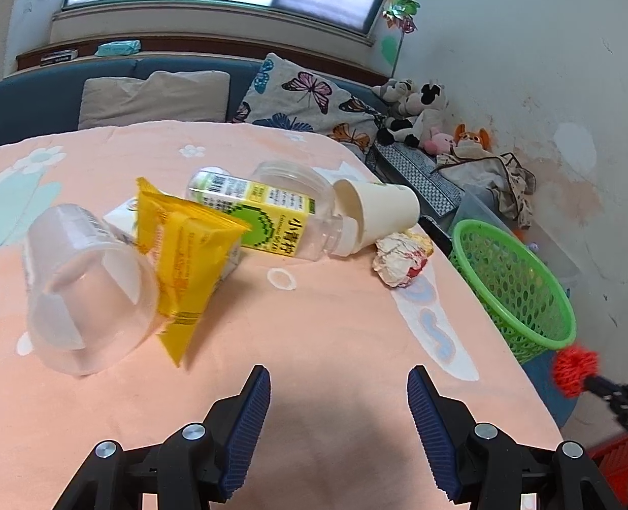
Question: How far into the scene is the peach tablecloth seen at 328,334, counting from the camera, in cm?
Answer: 24.3 cm.

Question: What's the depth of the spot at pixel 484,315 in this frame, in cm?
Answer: 32.7 cm.

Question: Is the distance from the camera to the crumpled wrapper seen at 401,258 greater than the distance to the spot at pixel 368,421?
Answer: Yes.

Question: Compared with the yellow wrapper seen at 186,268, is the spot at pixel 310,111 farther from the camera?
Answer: Yes.

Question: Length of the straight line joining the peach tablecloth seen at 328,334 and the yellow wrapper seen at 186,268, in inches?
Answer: 5.0 in.

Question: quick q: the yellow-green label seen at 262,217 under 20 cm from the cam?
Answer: No.

